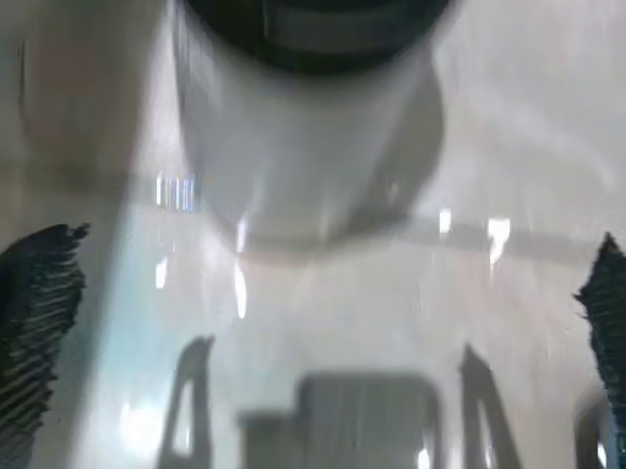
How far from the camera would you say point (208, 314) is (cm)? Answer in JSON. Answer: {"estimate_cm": 24.4}
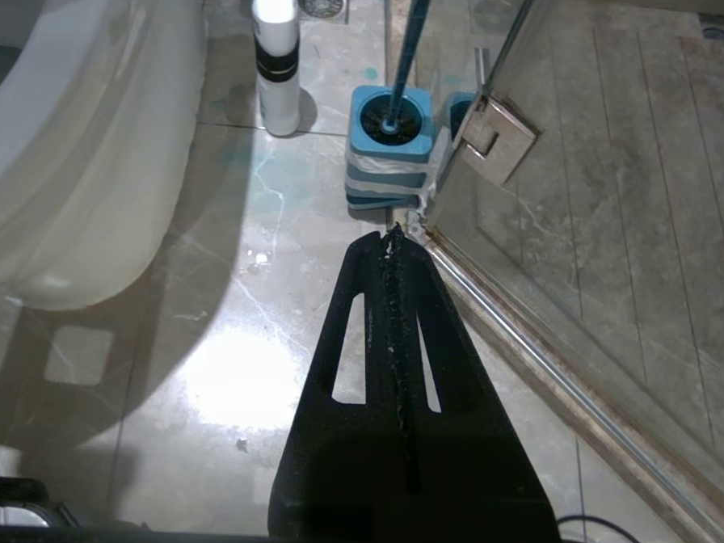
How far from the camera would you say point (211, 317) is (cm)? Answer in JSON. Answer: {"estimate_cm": 70.2}
